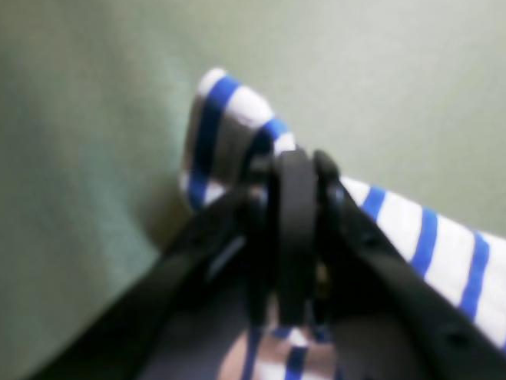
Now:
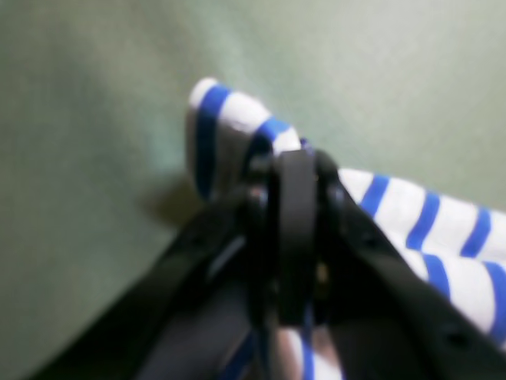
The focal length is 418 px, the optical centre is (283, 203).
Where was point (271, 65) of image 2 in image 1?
hidden
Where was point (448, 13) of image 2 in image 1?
[400, 49]
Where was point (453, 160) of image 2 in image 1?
[400, 197]
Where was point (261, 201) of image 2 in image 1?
on the gripper
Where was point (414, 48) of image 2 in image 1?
[364, 83]
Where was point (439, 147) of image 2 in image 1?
[386, 183]
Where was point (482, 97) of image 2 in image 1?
[431, 133]
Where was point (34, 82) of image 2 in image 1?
out of view
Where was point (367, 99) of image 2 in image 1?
[315, 135]
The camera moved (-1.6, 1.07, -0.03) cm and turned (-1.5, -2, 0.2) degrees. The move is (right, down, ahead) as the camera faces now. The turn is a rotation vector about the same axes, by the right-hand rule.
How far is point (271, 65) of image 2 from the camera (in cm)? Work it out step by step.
Match in image 1: hidden, so can't triangulate
Depth by eye ≈ 17.7 cm
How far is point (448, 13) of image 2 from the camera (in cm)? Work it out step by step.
Match in image 1: (400, 49)
Lens distortion: small
Corrected for the turn = (400, 49) rotated by (1.5, 2, -0.2) degrees = (417, 34)
Shift in x = 417 - 448 = -31 px
Pixels from centre = 417 - 283 = 134 px
Depth = (focal length * move right - pixels from centre * move ahead) / shift = (418 * (-1.6) - 134 * (-0.03)) / (-31) = (-668.8 - (-4.02)) / (-31) = -664.78 / (-31) = 21.4 cm
